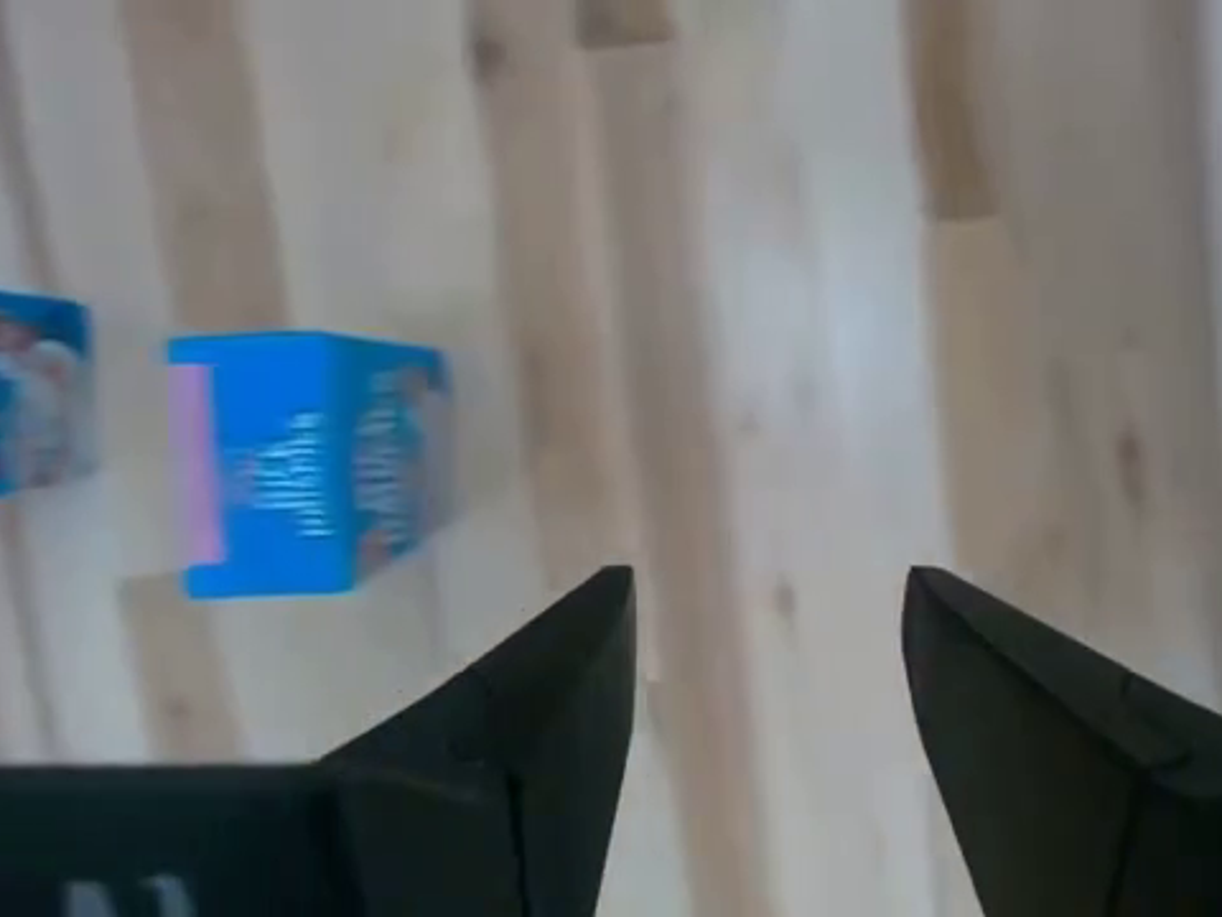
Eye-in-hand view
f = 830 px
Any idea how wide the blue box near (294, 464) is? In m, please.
0.071 m, roughly.
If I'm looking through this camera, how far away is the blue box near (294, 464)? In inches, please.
Around 8.7 in.
